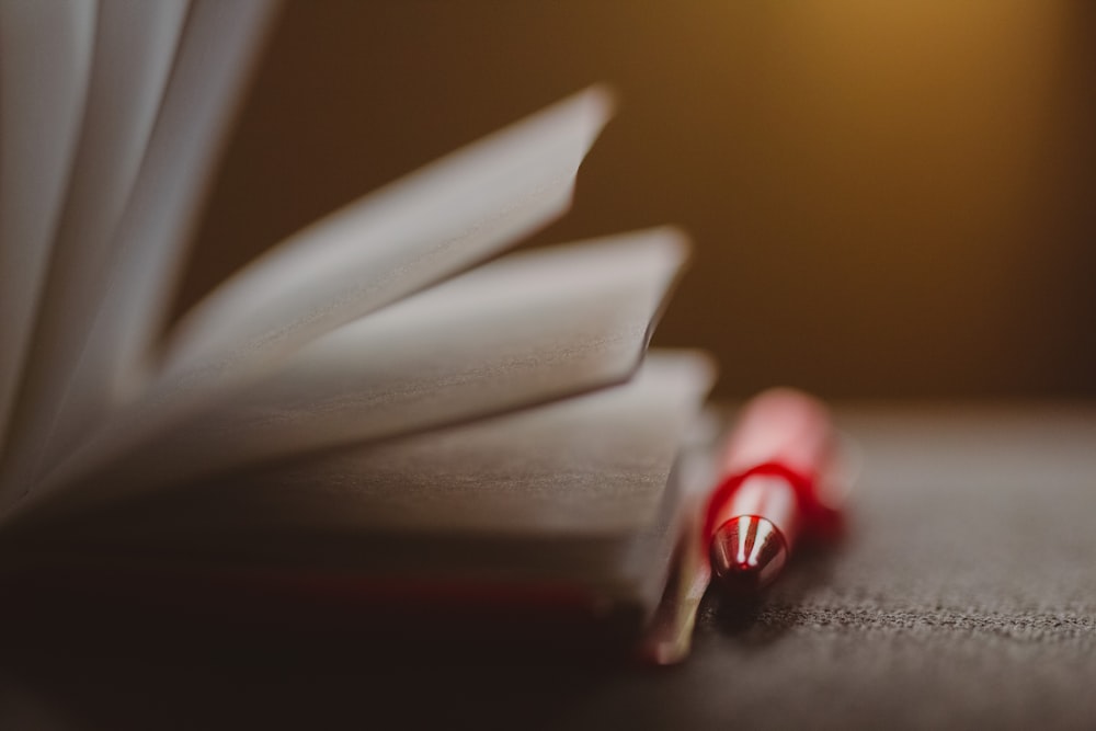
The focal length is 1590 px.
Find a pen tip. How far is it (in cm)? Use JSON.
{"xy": [748, 554], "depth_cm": 22.6}
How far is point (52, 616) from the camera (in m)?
0.236
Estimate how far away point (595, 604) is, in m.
0.210
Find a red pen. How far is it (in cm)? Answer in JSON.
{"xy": [772, 489], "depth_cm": 25.3}
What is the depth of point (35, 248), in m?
0.228
